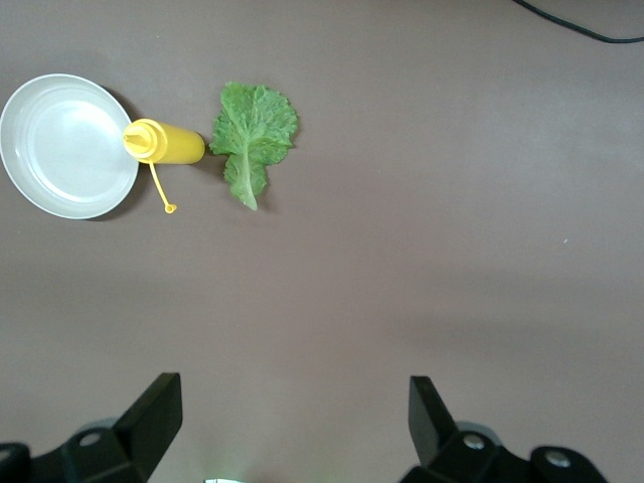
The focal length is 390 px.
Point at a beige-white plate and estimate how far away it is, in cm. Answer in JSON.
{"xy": [64, 146], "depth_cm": 56.1}
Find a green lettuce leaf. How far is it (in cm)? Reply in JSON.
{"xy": [258, 127], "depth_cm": 53.7}
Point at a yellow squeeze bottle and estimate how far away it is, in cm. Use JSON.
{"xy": [172, 143], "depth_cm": 45.0}
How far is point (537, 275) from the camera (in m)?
0.58
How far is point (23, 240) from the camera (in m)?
0.60
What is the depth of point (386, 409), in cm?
63.5
